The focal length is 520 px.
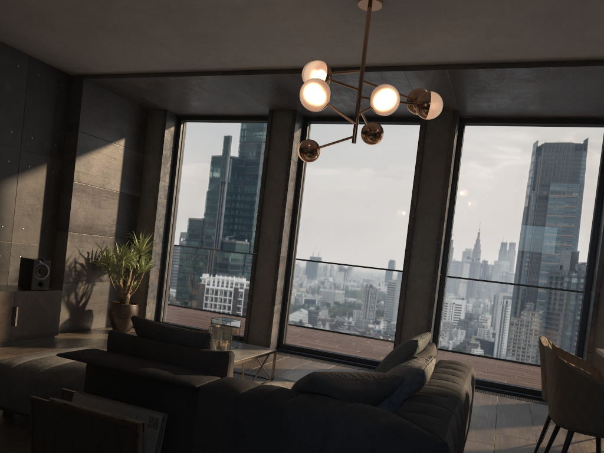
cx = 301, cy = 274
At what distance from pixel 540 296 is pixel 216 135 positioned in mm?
4575

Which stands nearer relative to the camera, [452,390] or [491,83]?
[452,390]

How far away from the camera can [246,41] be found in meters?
4.61

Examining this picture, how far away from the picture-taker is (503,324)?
18.9 ft

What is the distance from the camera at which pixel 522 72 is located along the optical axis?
176 inches

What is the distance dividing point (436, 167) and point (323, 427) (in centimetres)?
430

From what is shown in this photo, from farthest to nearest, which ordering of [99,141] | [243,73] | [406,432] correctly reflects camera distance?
[99,141]
[243,73]
[406,432]

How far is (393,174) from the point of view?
6.23 metres

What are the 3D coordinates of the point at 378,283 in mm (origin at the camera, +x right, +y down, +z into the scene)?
(928, 111, 6283)

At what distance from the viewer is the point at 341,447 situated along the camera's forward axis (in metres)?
2.11

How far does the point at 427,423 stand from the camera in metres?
2.16

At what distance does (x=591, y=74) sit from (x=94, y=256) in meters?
5.71

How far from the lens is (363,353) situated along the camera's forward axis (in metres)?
6.34

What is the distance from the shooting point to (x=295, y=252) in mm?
6685

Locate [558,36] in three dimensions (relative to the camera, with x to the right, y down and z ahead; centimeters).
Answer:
(190, -176, 386)

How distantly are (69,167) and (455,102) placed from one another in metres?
4.46

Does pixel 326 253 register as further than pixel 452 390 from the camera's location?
Yes

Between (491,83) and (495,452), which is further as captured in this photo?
(491,83)

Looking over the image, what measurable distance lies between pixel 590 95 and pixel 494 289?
84.4 inches

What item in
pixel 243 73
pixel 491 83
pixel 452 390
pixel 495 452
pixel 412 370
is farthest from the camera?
pixel 243 73

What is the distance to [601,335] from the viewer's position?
5.18 metres

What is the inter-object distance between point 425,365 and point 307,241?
3.97m

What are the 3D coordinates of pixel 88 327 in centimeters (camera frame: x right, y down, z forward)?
(-273, 68, 664)
